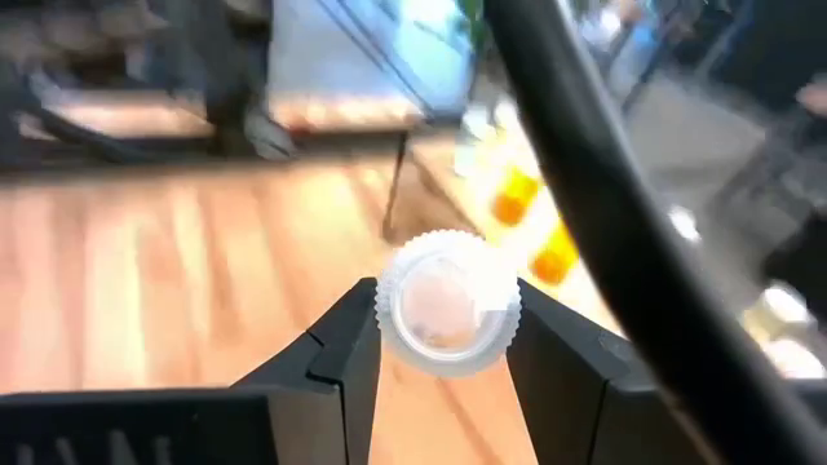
Question: If the white ribbed cap at pixel (449, 289) and the bottle at pixel (556, 258) swapped places, would the white ribbed cap at pixel (449, 289) look smaller to the camera afterward?
Answer: yes

Question: If a radar at the camera scanned the scene, which of the bottle at pixel (556, 258) or the white ribbed cap at pixel (449, 289) would give the shorter echo delay?
Answer: the white ribbed cap

Question: For someone being photographed and looking back at this camera, is the bottle at pixel (556, 258) on their right or left?
Answer: left

